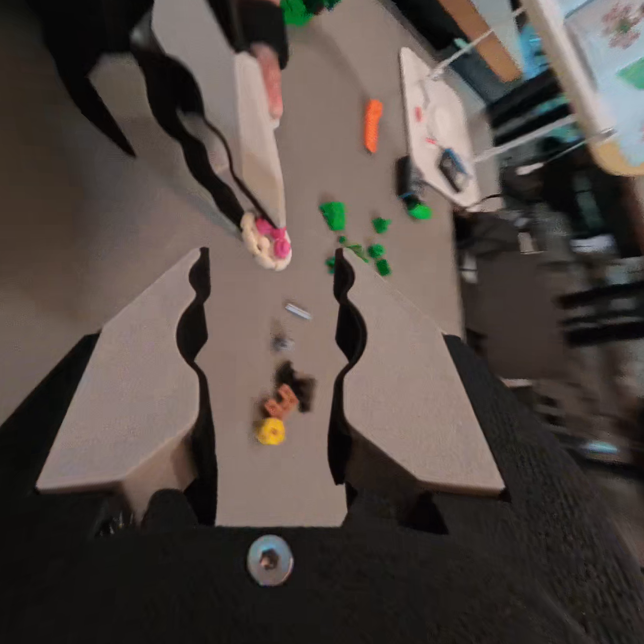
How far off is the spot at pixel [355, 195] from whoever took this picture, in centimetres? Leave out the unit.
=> 39.6
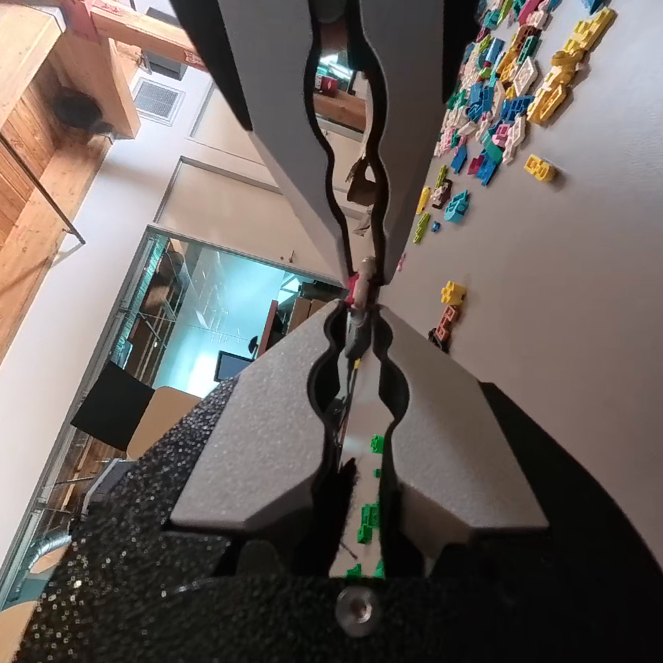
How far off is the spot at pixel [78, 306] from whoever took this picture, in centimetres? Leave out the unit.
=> 384.5
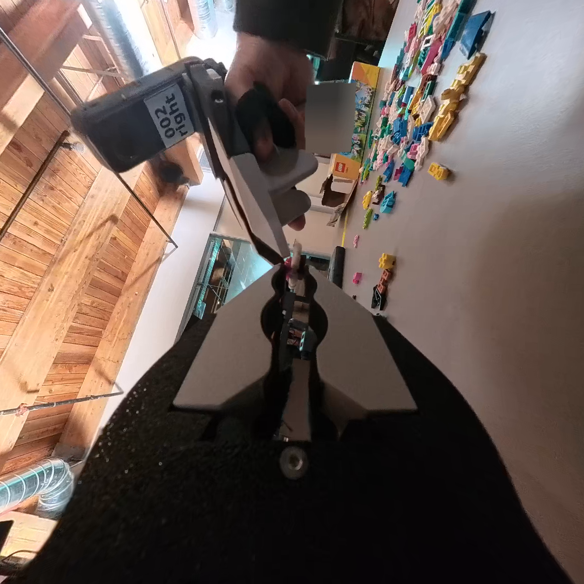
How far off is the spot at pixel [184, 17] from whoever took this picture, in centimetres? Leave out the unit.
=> 411.2
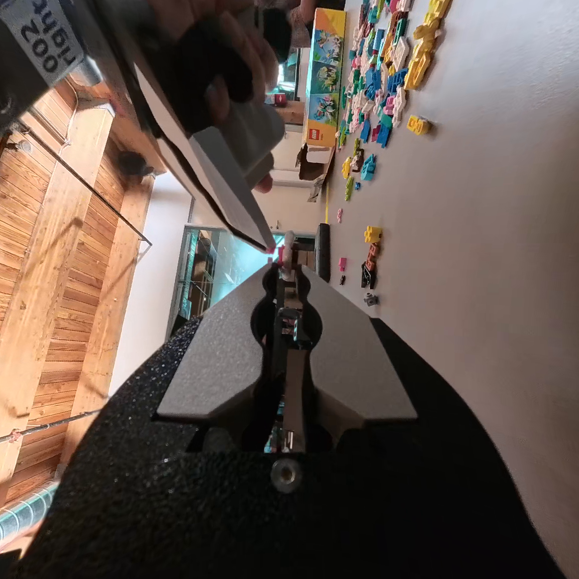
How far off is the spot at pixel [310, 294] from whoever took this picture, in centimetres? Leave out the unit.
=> 10.8
